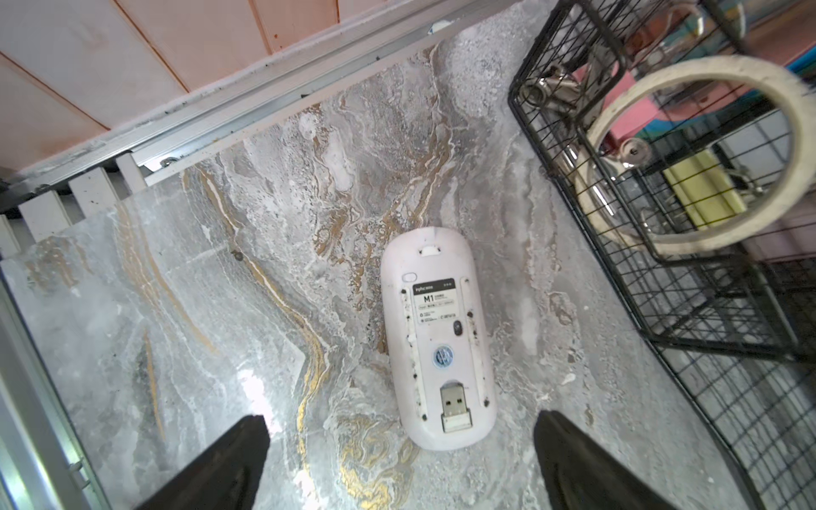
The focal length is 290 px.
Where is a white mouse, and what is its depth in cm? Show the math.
Pixel: (432, 303)
Opposite edges: (388, 346), (485, 331)
Size in the image = √((485 - 388)² + (346 - 331)²) = 98 px
Actual size ≈ 5.2 cm
Depth = focal length × actual size / size in the image = 290 × 5.2 / 98 = 15.4 cm
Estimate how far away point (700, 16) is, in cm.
14.3
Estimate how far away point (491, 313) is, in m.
0.176
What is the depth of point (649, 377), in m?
0.180
